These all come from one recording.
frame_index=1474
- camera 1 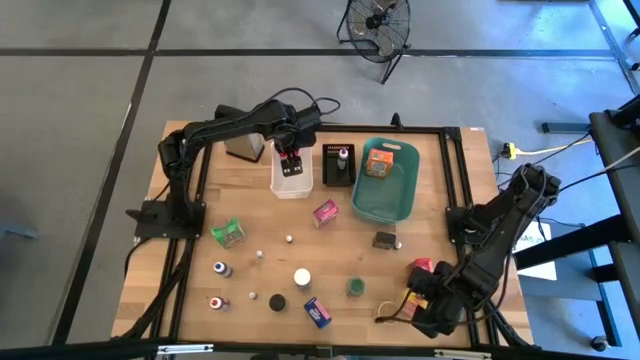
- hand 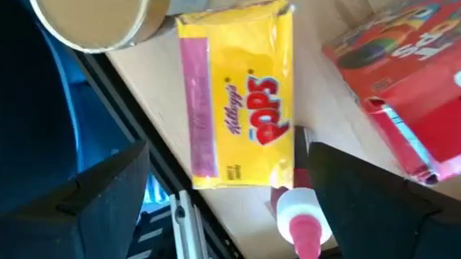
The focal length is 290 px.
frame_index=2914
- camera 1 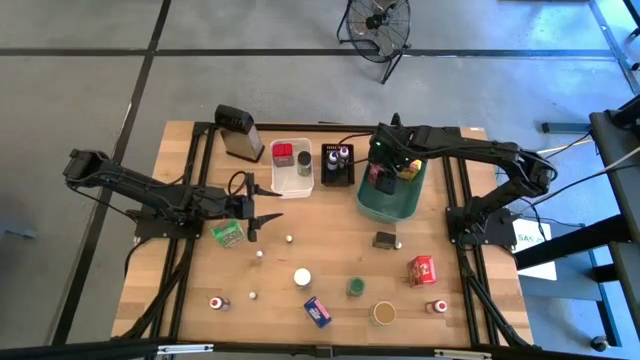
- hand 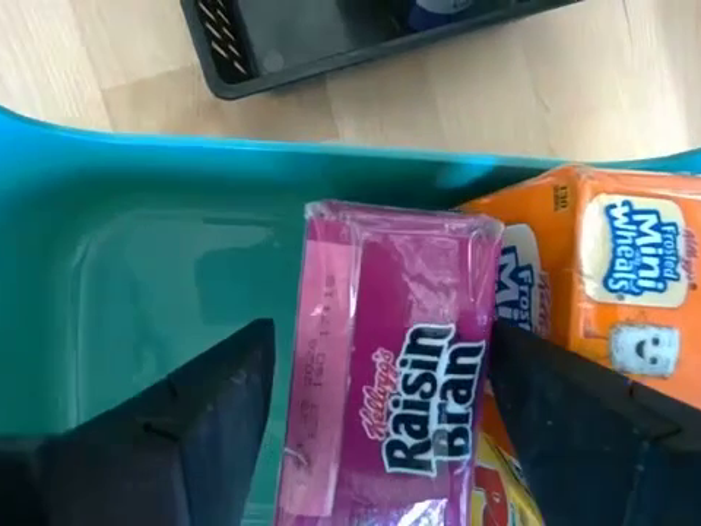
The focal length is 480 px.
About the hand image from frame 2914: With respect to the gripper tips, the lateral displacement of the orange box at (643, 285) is 0.050 meters right.
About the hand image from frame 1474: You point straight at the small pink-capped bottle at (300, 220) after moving 0.035 meters right and 0.043 meters down.
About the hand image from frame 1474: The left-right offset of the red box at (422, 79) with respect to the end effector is 0.058 meters right.
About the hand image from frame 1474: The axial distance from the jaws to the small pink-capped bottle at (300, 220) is 0.014 meters.
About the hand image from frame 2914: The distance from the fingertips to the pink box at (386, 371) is 0.016 meters.
